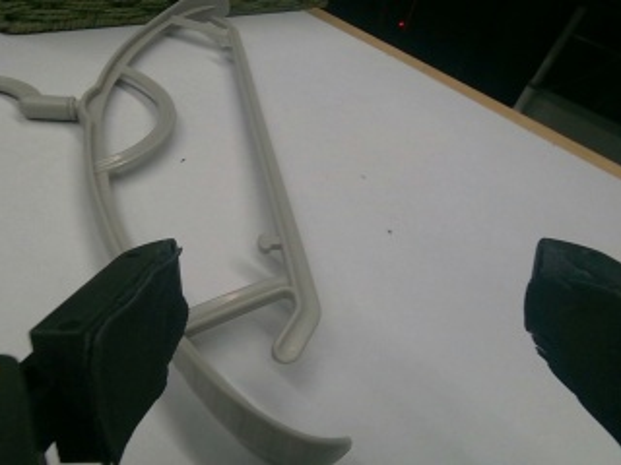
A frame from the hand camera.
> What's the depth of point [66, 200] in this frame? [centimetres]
20.0 centimetres
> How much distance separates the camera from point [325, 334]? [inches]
7.2 inches
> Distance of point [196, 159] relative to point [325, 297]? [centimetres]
11.5 centimetres
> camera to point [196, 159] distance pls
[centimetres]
24.8 centimetres
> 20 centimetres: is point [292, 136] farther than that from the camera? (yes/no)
yes
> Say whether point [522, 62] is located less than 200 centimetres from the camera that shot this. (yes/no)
yes
